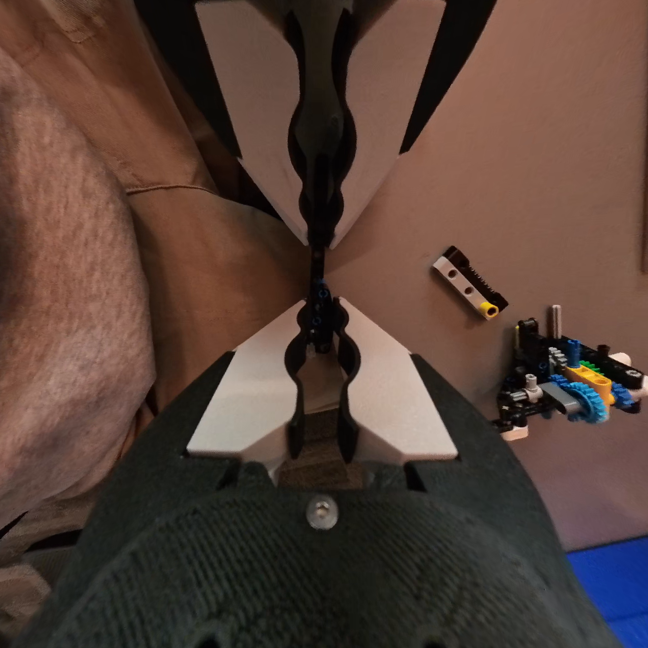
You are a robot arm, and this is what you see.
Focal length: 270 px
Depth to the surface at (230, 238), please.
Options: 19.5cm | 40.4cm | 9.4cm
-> 19.5cm
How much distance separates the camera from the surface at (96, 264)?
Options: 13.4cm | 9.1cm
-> 13.4cm
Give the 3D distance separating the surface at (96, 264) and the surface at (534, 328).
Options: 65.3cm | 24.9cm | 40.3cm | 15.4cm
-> 24.9cm
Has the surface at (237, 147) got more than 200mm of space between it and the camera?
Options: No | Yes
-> No
